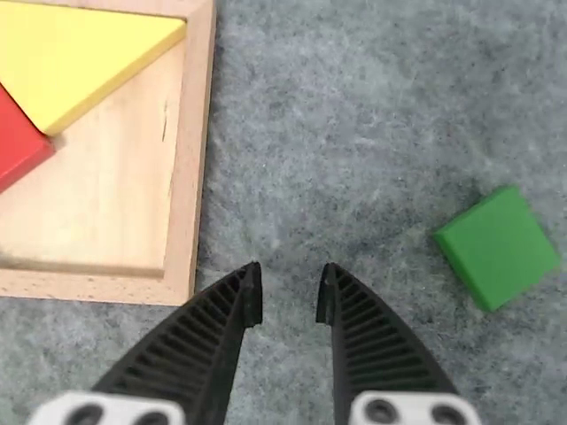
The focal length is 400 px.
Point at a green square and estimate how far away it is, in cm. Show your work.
Position in the image: (495, 246)
Opposite edges: (470, 208), (525, 290)
Apparent span = √((525 - 470)² + (290 - 208)²) = 99 px
Real span ≈ 3.8 cm
Depth = focal length · real span / apparent span = 400 · 3.8 / 99 = 15.4 cm
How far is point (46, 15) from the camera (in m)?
0.159
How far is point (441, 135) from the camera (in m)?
0.170
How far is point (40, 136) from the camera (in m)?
0.155
